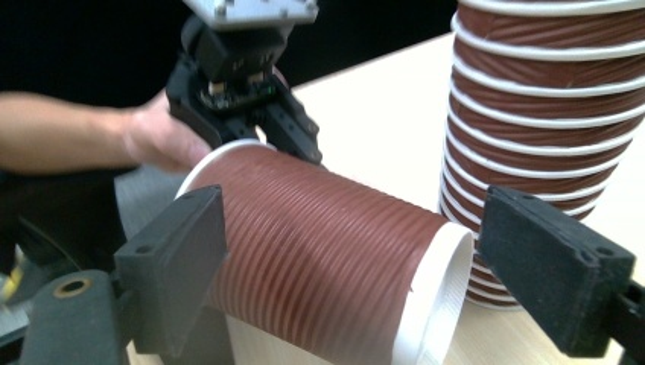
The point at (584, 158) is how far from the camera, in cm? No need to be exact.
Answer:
Its depth is about 15cm.
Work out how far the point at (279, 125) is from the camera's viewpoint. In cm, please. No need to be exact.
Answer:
About 21cm.
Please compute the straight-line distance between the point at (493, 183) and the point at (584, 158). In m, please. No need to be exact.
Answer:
It's about 0.04m.
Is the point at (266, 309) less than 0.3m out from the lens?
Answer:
Yep
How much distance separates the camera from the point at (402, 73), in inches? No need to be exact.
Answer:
Close to 21in.
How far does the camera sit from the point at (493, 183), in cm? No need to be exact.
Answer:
It's 17cm away.
